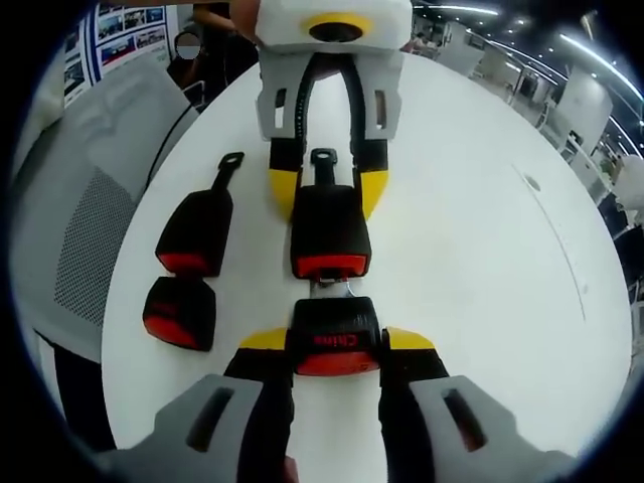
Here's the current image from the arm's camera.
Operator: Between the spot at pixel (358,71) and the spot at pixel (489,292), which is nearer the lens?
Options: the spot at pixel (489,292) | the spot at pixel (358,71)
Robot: the spot at pixel (358,71)
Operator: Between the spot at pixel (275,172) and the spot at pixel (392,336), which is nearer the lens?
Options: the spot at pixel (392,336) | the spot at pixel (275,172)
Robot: the spot at pixel (392,336)
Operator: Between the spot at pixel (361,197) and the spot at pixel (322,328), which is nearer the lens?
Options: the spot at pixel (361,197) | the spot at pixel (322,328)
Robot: the spot at pixel (322,328)
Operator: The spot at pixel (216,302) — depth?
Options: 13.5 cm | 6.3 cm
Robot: 13.5 cm
